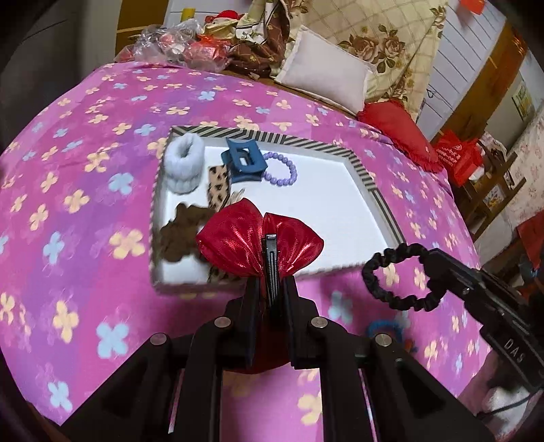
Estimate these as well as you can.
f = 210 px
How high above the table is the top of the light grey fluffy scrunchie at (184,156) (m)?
0.05
